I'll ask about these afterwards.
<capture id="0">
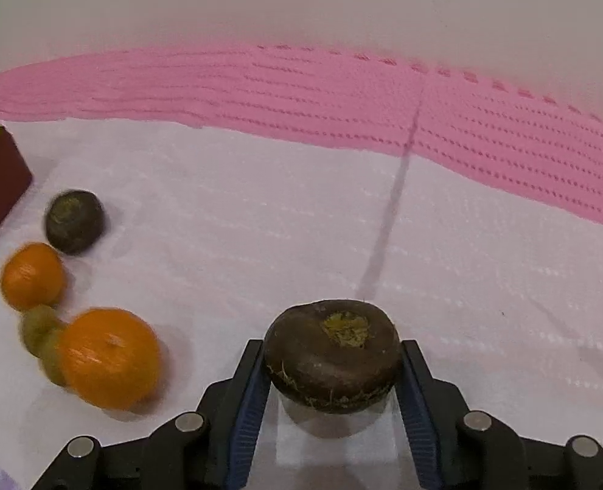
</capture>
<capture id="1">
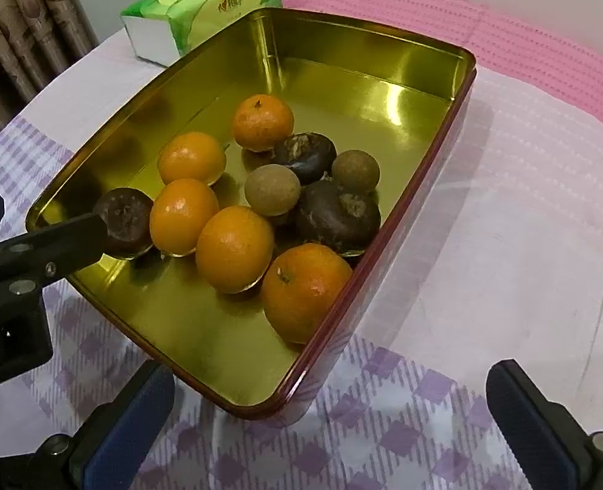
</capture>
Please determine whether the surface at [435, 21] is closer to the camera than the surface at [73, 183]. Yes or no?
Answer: No
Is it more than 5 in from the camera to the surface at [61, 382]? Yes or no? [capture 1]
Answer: Yes
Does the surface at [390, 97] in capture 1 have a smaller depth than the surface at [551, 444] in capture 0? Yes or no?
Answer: No
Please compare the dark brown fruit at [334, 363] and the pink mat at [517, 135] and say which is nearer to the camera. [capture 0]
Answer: dark brown fruit
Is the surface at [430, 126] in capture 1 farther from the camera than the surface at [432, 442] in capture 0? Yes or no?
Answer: Yes
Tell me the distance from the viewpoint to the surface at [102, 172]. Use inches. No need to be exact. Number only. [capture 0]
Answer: 9
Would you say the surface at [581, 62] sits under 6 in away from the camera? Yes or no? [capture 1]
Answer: No
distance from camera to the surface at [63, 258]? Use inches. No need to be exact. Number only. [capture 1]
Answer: 4
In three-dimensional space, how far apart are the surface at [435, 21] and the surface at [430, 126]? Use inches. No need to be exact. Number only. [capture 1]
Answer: 7
